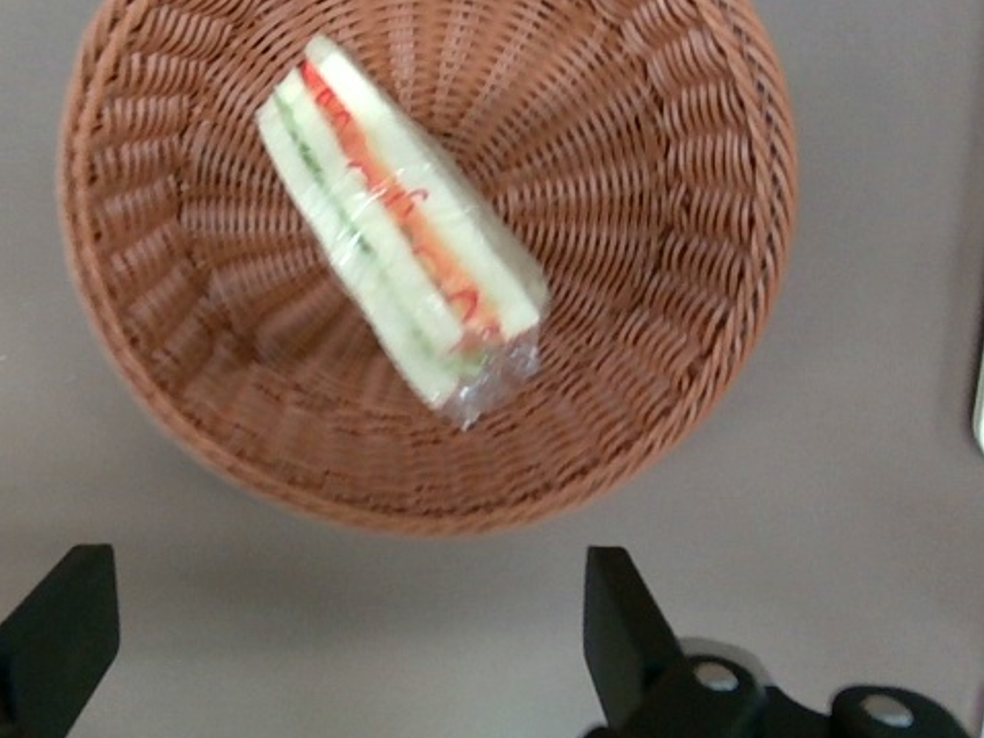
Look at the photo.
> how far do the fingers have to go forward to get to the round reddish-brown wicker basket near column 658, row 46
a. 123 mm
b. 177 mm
b.
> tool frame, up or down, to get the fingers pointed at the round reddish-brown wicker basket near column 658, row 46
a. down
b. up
b.
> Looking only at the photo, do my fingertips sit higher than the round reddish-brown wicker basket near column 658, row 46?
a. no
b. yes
a.
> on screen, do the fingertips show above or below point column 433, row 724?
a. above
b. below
a.
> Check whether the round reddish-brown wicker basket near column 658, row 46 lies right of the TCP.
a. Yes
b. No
a.
